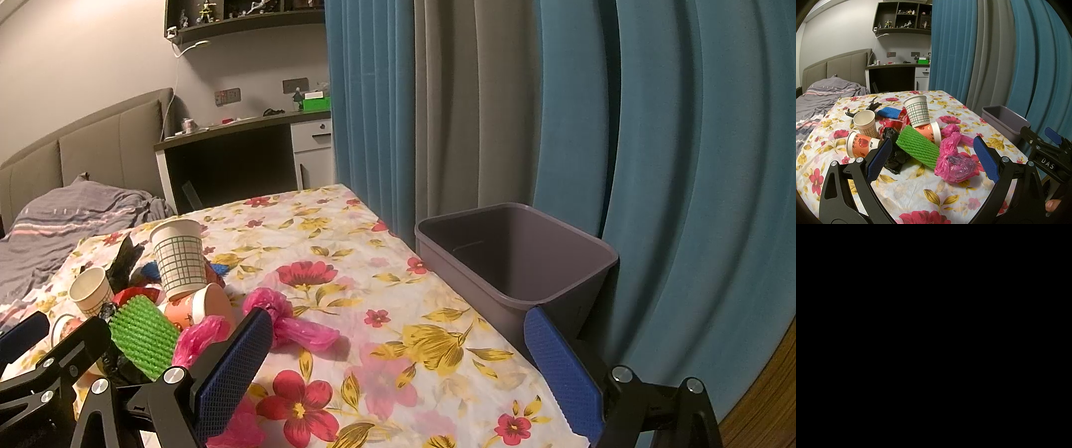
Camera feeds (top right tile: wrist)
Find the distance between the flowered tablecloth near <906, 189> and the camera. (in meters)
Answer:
About 0.163 m from the camera.
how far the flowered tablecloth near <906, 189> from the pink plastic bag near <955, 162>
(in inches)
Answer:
approx 4.6 in
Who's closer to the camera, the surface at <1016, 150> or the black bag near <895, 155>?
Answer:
The black bag near <895, 155>, I think.
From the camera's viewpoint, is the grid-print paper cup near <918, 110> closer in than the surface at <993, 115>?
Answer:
Yep.
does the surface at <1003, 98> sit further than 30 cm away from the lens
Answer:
Yep.
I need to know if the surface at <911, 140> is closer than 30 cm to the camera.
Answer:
Yep.
